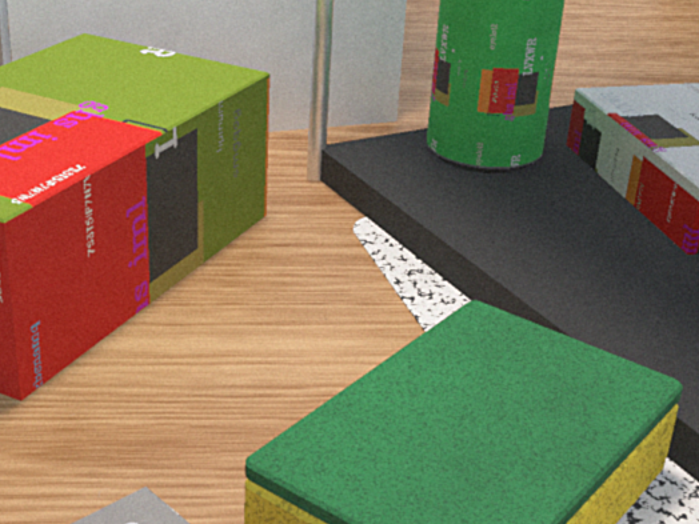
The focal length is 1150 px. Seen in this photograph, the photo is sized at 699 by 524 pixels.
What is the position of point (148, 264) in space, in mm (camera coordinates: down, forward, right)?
(1, 420, -73)

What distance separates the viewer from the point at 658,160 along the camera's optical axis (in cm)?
46.7

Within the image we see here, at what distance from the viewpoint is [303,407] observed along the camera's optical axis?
376 mm

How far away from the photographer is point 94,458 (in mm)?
347

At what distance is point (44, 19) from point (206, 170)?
0.14 meters

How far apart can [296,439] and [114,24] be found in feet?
0.96

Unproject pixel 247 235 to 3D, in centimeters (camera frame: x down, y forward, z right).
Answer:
(-1.1, 48.3, -4.3)

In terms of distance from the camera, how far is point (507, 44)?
481mm

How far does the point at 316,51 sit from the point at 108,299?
0.16 metres

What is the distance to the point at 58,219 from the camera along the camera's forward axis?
362 millimetres

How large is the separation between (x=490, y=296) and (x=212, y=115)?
0.12m

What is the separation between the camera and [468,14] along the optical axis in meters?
0.48

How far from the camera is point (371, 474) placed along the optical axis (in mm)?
295

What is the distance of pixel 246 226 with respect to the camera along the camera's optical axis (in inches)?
19.04
